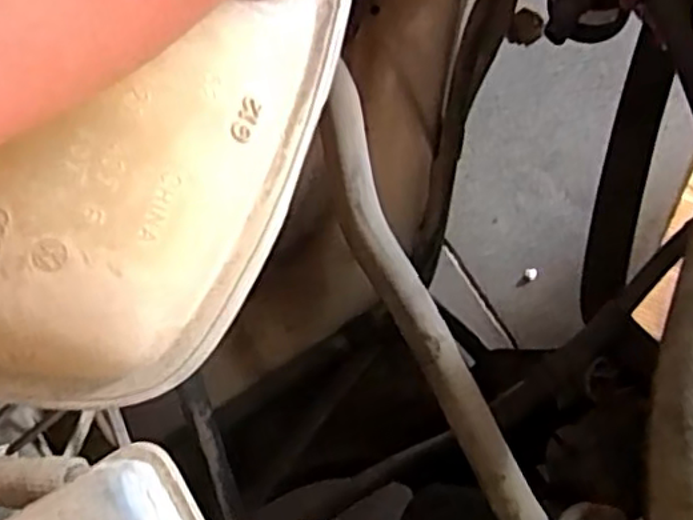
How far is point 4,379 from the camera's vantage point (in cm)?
24.7

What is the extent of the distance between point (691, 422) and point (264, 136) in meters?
0.196

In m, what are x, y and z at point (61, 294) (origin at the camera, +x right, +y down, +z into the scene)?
(-0.081, 0.011, 0.234)

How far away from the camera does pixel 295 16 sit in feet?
0.888

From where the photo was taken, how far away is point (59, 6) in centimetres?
18.1

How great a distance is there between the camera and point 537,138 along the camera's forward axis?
1113 millimetres

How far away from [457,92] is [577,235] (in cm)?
53.5

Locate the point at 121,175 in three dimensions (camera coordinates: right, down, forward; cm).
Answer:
(-6.5, -2.4, 23.8)

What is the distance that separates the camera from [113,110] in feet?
0.785

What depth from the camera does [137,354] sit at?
0.790 ft

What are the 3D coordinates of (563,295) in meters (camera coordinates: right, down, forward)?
(0.297, 0.049, 1.006)

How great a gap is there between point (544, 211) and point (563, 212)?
27 mm

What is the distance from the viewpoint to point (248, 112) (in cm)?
25.3

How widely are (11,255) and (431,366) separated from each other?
21.4 cm

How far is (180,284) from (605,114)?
3.194ft

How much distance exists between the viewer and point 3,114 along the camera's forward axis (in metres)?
0.194

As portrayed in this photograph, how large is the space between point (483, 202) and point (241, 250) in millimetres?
871

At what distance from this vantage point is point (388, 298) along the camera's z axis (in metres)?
0.391
